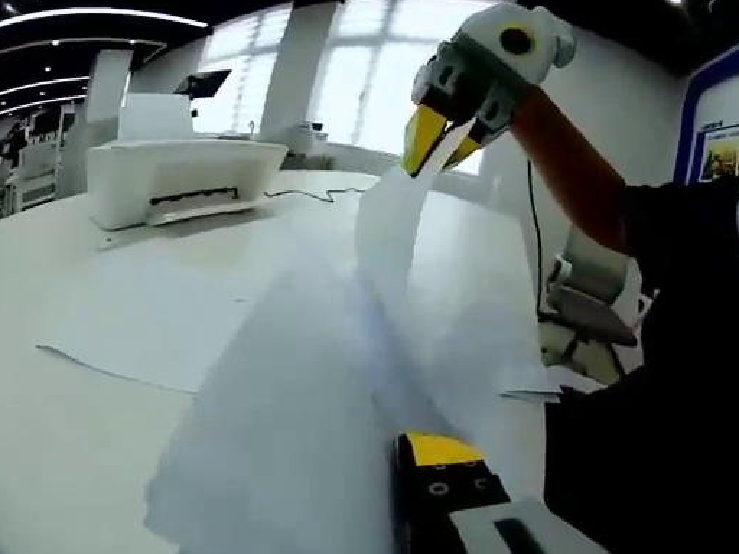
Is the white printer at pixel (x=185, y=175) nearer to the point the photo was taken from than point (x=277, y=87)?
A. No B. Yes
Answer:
B.
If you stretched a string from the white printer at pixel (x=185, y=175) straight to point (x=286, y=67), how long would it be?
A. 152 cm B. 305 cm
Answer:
B.
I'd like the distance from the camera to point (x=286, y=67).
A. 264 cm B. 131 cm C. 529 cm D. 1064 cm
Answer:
A.
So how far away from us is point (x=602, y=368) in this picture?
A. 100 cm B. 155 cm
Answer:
B.
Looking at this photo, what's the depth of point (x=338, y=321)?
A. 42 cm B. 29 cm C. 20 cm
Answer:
B.
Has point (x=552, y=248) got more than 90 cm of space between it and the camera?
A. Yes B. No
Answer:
A.
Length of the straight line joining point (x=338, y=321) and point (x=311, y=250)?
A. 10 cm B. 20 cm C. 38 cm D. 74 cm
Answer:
B.
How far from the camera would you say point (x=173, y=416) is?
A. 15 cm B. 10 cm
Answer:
A.
